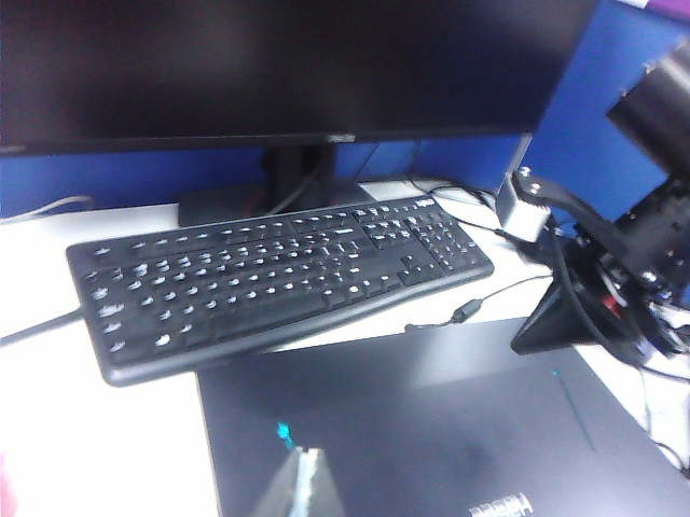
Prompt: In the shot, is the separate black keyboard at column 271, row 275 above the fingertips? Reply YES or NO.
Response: YES.

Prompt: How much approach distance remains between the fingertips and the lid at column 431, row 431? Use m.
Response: 0.200 m.

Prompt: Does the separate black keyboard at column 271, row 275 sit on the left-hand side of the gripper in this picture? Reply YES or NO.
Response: YES.

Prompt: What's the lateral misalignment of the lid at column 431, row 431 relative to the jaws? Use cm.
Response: 6.6 cm right.

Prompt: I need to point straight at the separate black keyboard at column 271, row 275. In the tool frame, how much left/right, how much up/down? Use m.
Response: 0.073 m left and 0.158 m down.

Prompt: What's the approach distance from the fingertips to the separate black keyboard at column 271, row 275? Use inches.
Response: 13.1 in.

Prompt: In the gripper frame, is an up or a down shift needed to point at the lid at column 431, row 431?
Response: Down.

